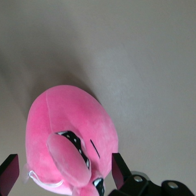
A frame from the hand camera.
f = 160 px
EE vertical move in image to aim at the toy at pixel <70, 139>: Up.
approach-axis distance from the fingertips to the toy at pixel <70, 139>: 9 mm.
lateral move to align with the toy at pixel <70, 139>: Right 6 mm.
